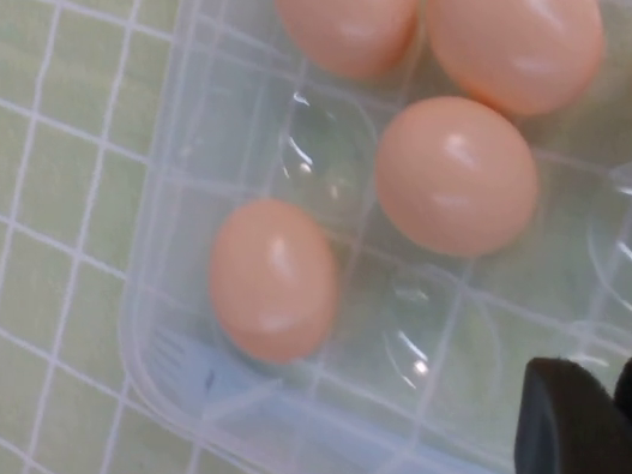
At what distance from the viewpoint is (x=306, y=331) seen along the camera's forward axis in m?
0.223

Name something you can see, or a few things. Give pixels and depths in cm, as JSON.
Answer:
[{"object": "egg", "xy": [272, 277], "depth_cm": 22.0}]

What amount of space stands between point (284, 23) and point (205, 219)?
0.277 feet

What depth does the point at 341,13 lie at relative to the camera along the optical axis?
212 millimetres

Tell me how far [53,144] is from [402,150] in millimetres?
170

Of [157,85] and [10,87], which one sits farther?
[10,87]

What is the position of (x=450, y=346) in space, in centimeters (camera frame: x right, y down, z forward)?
(4.4, 3.6, 23.9)

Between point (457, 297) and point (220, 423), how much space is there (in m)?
0.108

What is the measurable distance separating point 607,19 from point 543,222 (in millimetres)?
62

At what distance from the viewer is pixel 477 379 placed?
0.771 feet

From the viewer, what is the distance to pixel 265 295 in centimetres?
22.0

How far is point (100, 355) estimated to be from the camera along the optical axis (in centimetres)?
30.0

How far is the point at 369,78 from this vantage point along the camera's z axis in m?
0.246

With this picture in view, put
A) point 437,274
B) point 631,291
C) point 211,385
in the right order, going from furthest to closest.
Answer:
point 211,385, point 437,274, point 631,291

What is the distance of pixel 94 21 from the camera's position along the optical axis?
0.298 metres

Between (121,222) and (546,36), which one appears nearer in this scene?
(546,36)

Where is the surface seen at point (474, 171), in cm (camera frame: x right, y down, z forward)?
(4.3, -1.8, 19.7)

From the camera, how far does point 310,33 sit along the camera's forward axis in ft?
0.714
